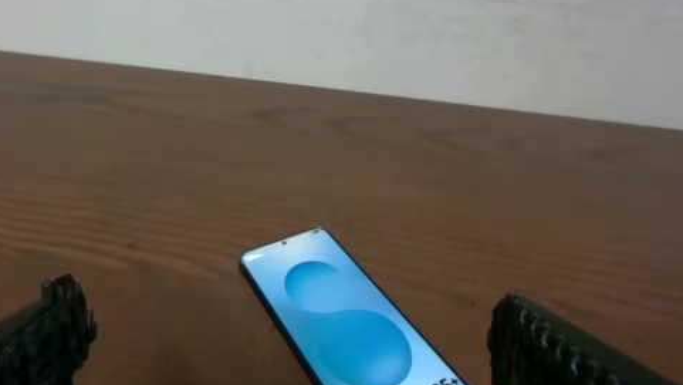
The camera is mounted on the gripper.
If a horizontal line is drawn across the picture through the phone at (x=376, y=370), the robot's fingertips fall above it.
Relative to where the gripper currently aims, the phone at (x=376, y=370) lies 0.050 metres right and 0.154 metres down.
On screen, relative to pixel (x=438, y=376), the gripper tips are higher.
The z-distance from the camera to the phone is 0.263 metres.
